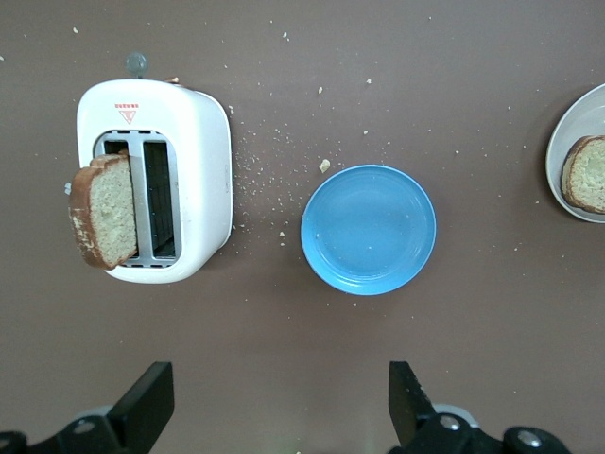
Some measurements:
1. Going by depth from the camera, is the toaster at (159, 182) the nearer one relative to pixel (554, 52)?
yes
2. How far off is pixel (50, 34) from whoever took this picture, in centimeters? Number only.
49.9
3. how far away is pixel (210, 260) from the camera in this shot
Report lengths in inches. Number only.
22.7
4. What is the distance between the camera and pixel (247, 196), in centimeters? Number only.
55.0
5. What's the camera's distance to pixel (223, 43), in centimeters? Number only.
49.8
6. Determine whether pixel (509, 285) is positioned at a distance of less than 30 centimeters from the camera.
no
